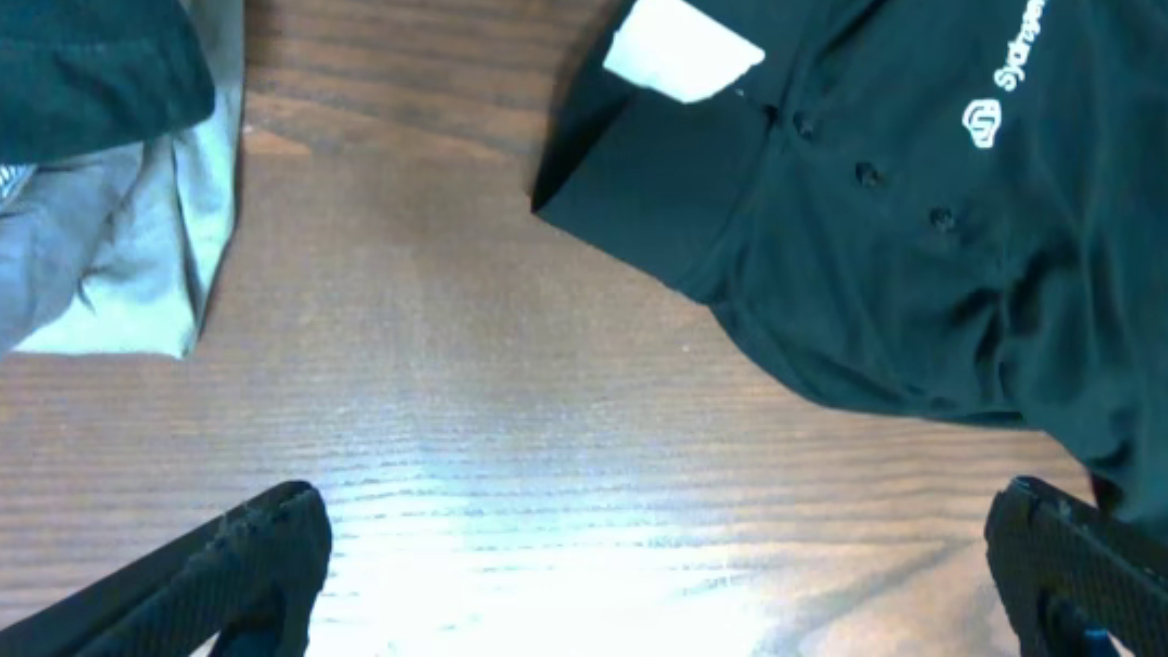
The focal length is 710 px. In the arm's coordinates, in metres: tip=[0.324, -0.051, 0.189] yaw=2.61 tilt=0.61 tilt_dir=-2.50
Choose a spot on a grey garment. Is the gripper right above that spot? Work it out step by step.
Grey garment: pixel (133, 313)
Where the gripper would land: (527, 397)
Error right in the image: about -0.133 m
Error up in the image: about 0.029 m
Image right, in the arm's axes = (cos(yaw), sin(yaw)) = (cos(2.61), sin(2.61)) = (-0.862, 0.507)
Image up, in the arm's axes = (-sin(yaw), cos(yaw)) = (-0.507, -0.862)
Move = error right * image right + error up * image up = -0.133 * (-0.862, 0.507) + 0.029 * (-0.507, -0.862) = (0.100, -0.092) m
Target = tip + move = (0.324, -0.051) + (0.100, -0.092) = (0.424, -0.143) m
Distance to move = sqrt(0.100^2 + (-0.092)^2) = 0.136 m
Lined up (within 0.02 m)? 0.136 >= 0.02, so no
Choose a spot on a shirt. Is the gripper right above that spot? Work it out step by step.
Shirt: pixel (995, 211)
Where the gripper would land: (527, 397)
Error right in the image: about 0.224 m
Error up in the image: about 0.089 m
Image right, in the arm's axes = (cos(yaw), sin(yaw)) = (cos(2.61), sin(2.61)) = (-0.862, 0.507)
Image up, in the arm's axes = (-sin(yaw), cos(yaw)) = (-0.507, -0.862)
Move = error right * image right + error up * image up = 0.224 * (-0.862, 0.507) + 0.089 * (-0.507, -0.862) = (-0.238, 0.037) m
Target = tip + move = (0.324, -0.051) + (-0.238, 0.037) = (0.086, -0.014) m
Distance to move = sqrt((-0.238)^2 + 0.037^2) = 0.241 m
Lined up (within 0.02 m)? 0.241 >= 0.02, so no
